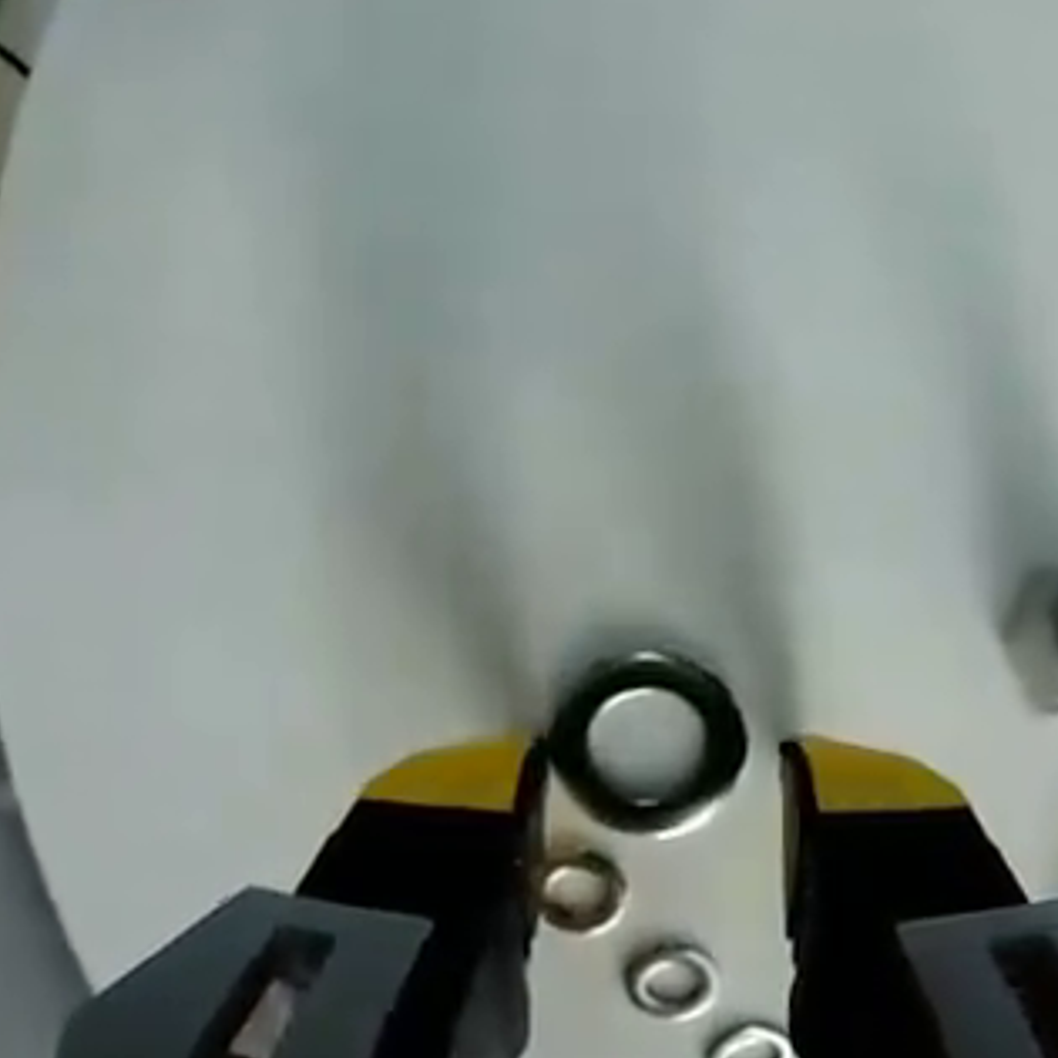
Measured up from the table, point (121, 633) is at 0 mm.
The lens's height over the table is 135 mm.
